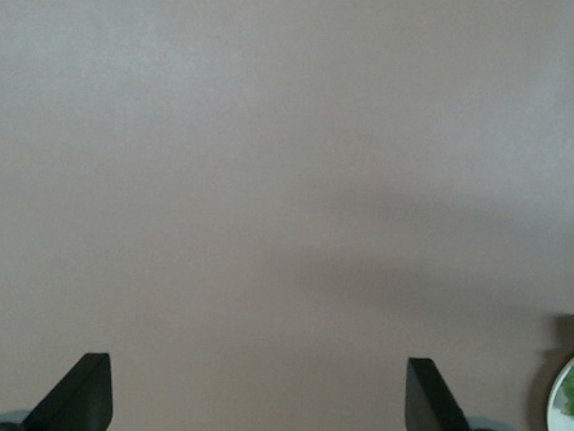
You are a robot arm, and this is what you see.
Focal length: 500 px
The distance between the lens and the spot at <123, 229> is 58.5 centimetres.
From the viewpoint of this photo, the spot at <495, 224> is 59.3 centimetres away.
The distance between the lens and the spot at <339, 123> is 57.0 centimetres.
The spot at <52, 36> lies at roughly 54.7 centimetres from the camera.
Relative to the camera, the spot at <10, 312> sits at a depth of 59.9 centimetres.
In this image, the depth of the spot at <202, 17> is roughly 54.7 centimetres.
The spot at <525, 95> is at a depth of 56.9 centimetres.
